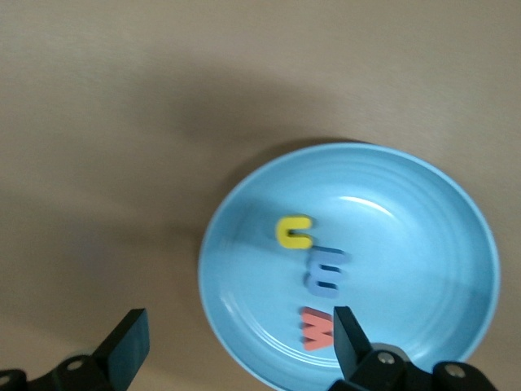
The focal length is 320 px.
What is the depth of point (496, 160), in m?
0.204
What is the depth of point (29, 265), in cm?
27.0
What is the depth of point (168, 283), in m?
0.258
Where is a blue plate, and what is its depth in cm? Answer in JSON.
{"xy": [418, 269], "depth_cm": 22.4}
